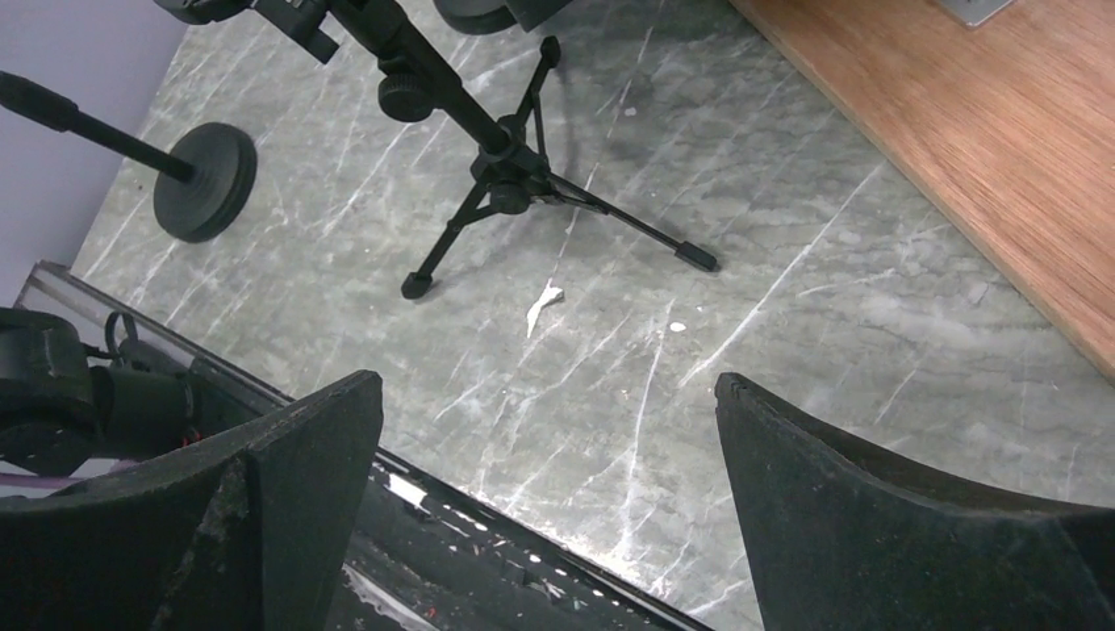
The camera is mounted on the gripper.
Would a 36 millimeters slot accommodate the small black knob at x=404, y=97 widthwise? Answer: yes
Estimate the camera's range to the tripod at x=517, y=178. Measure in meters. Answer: Estimated at 0.307 meters.
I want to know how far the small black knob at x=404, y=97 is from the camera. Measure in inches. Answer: Depth: 8.7 inches.
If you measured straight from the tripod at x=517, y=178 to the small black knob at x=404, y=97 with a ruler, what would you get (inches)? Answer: Roughly 3.7 inches in a straight line.
